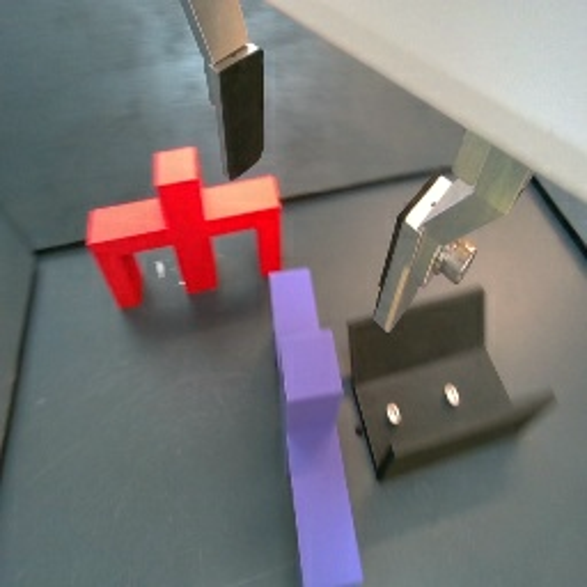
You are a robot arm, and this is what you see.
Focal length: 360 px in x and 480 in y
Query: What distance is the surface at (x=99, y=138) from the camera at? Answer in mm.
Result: 354 millimetres
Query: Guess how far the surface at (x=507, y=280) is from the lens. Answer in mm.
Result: 349 millimetres
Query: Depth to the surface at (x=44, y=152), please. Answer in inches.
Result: 13.7 inches
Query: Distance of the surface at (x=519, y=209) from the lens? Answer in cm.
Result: 39.3 centimetres
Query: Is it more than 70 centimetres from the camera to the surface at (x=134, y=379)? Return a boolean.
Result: false
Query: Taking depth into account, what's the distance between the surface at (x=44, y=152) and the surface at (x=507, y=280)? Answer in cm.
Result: 46.3 centimetres
